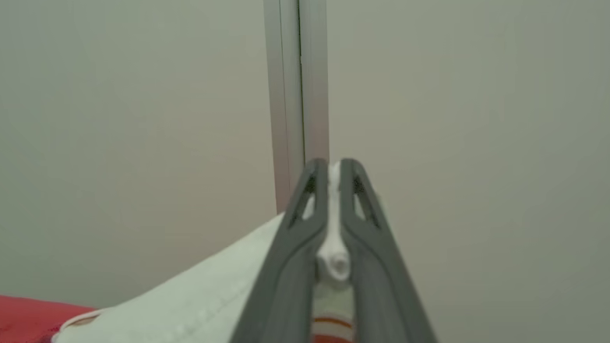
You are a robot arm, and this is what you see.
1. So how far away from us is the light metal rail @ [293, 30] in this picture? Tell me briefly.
It's roughly 42.4 cm from the lens.
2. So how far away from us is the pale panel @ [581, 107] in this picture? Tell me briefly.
It's roughly 36.7 cm from the lens.
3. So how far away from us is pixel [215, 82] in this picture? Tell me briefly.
It's roughly 46.8 cm from the lens.
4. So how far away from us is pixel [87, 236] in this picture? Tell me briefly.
It's roughly 60.7 cm from the lens.
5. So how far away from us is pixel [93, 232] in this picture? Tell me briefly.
It's roughly 60.0 cm from the lens.
